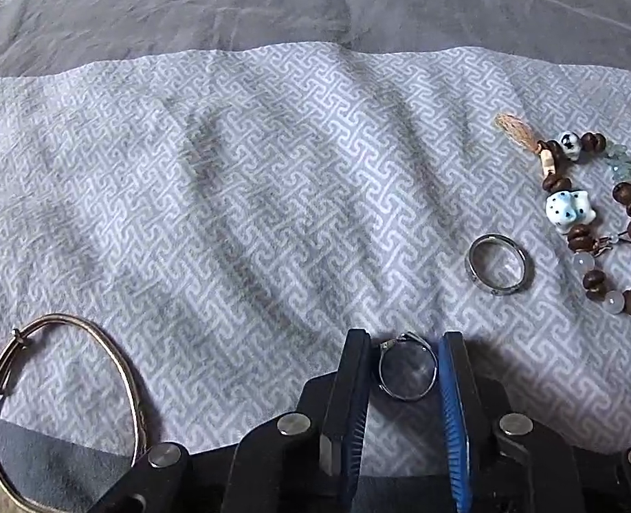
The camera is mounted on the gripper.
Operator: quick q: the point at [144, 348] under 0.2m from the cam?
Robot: Yes.
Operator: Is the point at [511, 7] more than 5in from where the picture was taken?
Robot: Yes.
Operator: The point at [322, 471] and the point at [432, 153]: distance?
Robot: Just about 116mm.
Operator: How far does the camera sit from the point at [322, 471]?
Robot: About 75mm from the camera.
